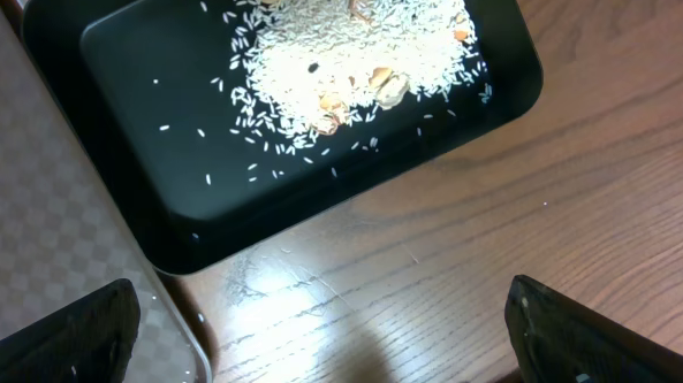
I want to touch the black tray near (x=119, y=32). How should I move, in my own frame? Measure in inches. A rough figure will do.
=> left: 5 inches, up: 2 inches, forward: 8 inches
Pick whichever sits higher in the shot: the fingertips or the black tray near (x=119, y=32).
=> the black tray near (x=119, y=32)
